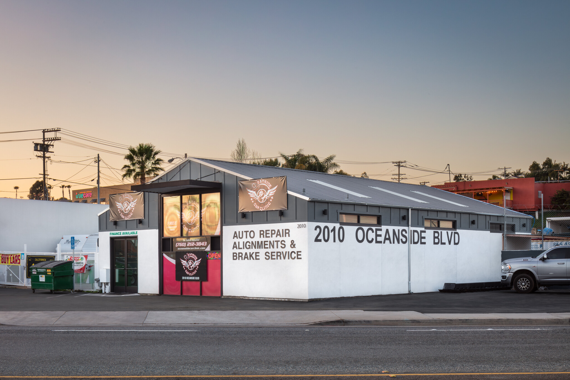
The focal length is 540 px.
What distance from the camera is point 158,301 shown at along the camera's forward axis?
821 inches

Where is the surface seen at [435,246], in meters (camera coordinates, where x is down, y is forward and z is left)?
(2.57, 24.80, -6.84)

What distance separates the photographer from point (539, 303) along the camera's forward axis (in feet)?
58.9

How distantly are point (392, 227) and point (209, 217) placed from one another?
786 cm

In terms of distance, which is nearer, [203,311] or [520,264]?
[203,311]

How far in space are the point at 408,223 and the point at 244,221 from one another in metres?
7.22

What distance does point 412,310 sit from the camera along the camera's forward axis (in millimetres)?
16125

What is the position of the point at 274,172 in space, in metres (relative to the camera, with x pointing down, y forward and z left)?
(-0.84, 26.42, 0.53)

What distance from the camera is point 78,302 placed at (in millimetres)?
20422

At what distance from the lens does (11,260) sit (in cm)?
3228

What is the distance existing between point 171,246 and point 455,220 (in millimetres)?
13483

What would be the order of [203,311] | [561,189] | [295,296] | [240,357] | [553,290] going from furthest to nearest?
[561,189] > [553,290] > [295,296] > [203,311] > [240,357]

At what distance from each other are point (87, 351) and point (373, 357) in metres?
4.91

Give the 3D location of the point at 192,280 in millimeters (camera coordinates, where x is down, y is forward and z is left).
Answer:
(3988, 24062, 4092)

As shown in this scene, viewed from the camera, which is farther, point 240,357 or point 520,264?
point 520,264

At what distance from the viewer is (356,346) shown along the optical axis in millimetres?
9945

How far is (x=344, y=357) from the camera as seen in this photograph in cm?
888

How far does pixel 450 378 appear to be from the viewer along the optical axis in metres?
7.35

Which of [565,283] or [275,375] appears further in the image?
[565,283]

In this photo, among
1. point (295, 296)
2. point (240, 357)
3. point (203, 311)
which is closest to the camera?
point (240, 357)

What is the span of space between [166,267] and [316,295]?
330 inches

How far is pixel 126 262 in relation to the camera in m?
27.1

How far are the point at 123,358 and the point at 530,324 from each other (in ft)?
32.1
